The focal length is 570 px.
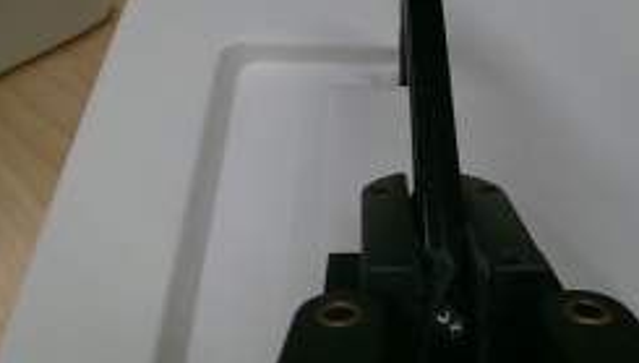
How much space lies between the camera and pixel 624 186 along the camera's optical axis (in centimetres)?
15.3

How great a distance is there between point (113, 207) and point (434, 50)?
87mm

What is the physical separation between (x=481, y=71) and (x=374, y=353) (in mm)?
133

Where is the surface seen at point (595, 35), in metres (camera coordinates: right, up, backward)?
(0.092, 0.049, -0.180)

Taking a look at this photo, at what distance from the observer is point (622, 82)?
17.1cm

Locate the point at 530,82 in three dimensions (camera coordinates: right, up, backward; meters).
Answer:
(0.067, 0.031, -0.173)

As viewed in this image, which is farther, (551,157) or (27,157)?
(27,157)

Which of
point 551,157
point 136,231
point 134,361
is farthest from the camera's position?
point 551,157

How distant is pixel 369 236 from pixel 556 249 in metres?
0.078

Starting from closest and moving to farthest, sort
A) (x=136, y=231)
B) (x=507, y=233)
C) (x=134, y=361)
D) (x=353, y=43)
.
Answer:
1. (x=507, y=233)
2. (x=134, y=361)
3. (x=136, y=231)
4. (x=353, y=43)

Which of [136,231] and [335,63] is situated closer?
[136,231]

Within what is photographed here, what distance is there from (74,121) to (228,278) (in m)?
0.172

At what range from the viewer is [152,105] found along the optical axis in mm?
170

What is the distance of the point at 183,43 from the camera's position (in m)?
0.181

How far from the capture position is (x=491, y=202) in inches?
3.52

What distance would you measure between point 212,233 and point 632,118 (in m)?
0.128

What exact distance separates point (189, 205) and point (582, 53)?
13.1 centimetres

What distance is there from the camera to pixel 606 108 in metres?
0.166

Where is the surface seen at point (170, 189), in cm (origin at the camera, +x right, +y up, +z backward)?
(-3.7, -0.2, -15.0)

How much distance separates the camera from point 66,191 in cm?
14.8

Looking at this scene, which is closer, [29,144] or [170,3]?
[170,3]

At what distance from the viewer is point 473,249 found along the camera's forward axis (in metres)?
0.079

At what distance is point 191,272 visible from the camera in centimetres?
14.0
